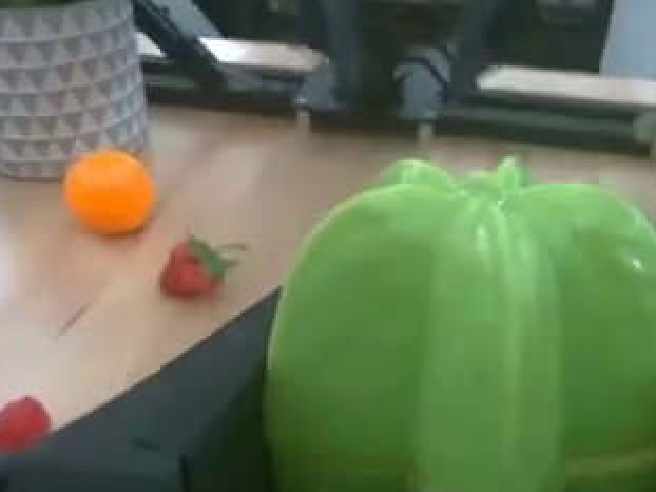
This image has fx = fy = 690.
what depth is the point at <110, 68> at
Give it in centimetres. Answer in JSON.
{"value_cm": 50.7}
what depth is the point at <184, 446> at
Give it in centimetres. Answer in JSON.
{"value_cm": 6.3}
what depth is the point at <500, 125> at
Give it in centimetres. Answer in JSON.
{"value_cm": 58.4}
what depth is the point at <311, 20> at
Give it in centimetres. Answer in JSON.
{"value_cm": 33.4}
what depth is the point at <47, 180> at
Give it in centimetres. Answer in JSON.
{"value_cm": 52.6}
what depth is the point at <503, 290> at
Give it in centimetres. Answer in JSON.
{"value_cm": 7.2}
